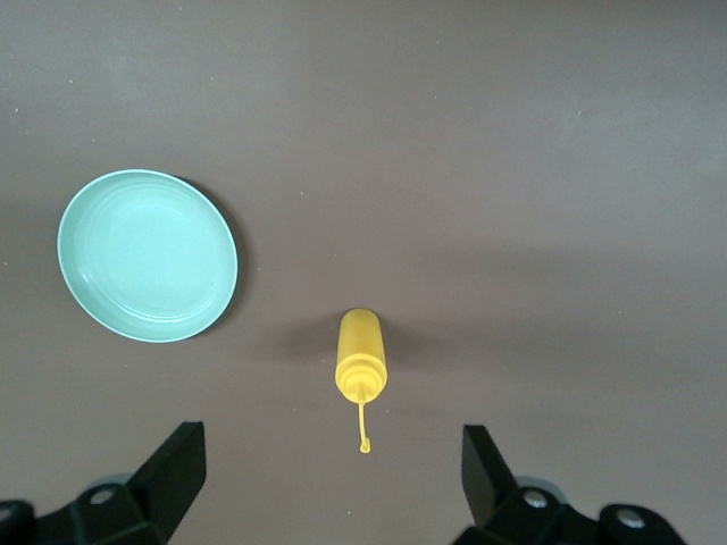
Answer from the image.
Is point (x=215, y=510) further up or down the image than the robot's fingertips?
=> down
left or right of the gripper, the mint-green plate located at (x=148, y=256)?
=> left
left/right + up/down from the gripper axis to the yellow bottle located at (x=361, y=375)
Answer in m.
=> right by 0.009 meters / down by 0.055 meters
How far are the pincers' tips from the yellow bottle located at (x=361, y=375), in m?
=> 0.226 meters
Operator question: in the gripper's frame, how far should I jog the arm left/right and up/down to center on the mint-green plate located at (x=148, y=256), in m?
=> left by 0.238 meters / up by 0.041 meters
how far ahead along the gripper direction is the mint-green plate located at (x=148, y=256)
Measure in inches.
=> 13.9 inches
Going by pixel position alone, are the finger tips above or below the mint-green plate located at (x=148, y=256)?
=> below
